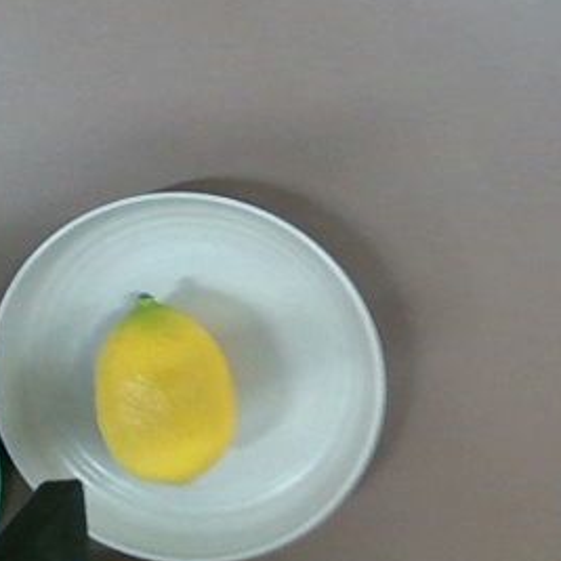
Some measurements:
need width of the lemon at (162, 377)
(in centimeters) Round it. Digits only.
6
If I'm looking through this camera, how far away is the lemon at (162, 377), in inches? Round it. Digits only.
15
